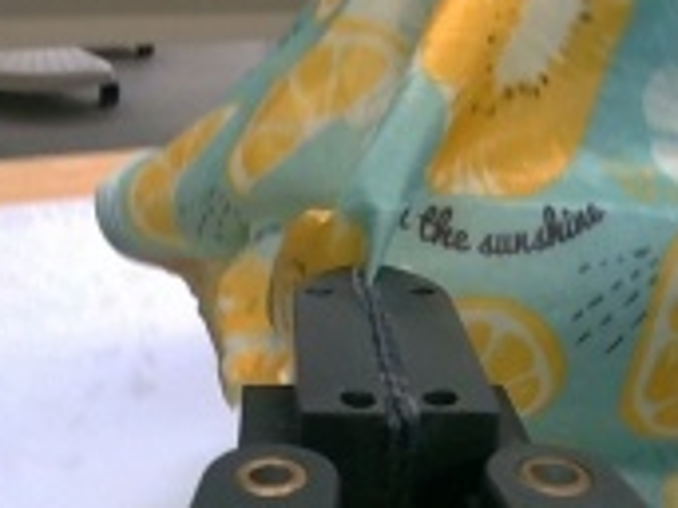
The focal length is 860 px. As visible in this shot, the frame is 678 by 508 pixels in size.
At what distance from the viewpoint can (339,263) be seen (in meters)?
0.120

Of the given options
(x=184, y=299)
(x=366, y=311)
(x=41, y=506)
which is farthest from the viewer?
(x=184, y=299)

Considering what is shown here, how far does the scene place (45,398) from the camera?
37.5 cm

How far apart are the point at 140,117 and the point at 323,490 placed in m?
2.051

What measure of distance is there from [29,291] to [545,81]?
36.4 cm

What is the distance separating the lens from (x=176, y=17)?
157.9 cm

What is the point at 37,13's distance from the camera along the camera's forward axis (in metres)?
1.466

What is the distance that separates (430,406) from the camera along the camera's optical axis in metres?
0.080

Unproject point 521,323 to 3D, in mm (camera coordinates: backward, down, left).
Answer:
(-141, 11, -29)

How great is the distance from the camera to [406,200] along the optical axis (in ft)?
0.395

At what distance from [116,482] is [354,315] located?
0.903 ft

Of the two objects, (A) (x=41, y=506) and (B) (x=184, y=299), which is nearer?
(A) (x=41, y=506)

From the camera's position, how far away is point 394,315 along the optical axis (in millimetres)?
98

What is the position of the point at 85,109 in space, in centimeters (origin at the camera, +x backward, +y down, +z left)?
(-201.8, -34.3, 60.4)

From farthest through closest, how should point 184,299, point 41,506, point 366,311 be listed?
point 184,299 → point 41,506 → point 366,311

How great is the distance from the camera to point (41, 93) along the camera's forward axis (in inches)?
80.99

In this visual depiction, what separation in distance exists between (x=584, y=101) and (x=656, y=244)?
0.086 feet

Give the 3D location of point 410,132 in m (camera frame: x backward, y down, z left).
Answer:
(-0.114, -0.016, -0.009)

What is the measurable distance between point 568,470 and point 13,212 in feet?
1.578

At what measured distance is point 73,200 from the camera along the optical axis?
1.722 ft

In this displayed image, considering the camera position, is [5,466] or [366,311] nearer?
[366,311]

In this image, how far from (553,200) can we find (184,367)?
0.980ft
